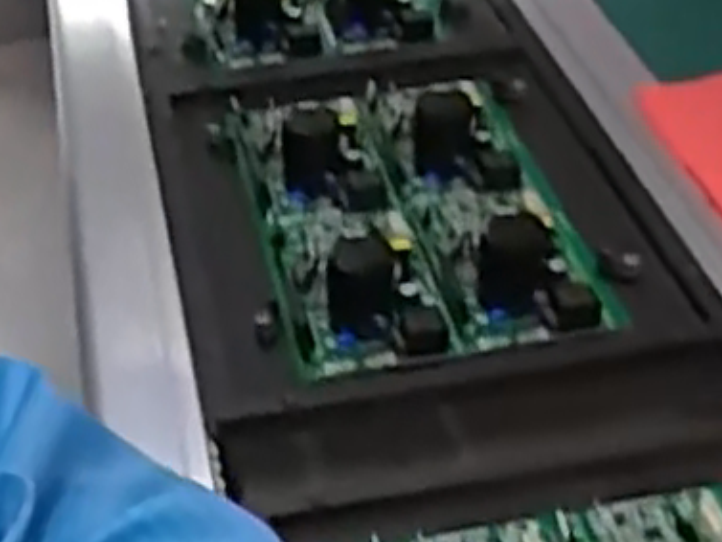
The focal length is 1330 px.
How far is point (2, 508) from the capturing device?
0.325 m

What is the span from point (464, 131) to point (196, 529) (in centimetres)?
38.8

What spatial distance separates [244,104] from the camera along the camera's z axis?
0.730 metres

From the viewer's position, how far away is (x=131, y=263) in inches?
37.05

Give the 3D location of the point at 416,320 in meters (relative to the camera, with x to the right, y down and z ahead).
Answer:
(0.024, 0.022, 0.593)

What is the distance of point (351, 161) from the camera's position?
68.5 cm

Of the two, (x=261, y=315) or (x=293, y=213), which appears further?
(x=293, y=213)

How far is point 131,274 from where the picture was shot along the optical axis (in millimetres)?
944

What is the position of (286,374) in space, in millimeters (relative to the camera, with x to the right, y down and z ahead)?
(-32, 44, 571)

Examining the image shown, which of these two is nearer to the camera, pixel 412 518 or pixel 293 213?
pixel 412 518

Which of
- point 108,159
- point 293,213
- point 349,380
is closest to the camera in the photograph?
point 349,380

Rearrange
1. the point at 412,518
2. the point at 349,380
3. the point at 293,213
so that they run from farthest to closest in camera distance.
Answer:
the point at 293,213, the point at 349,380, the point at 412,518

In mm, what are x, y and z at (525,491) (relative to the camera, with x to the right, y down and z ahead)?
(64, 86, 529)

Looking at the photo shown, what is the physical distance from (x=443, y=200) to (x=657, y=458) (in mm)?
190

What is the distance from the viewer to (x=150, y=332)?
0.970m

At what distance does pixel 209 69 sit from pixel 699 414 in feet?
1.135

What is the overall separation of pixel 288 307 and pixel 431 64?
23.1cm

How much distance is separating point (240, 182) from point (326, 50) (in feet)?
0.432

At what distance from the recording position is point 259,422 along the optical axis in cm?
55.4

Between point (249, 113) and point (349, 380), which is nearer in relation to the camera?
point (349, 380)

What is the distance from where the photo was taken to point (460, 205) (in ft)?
2.245

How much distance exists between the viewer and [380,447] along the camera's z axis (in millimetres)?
594

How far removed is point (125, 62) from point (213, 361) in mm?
334
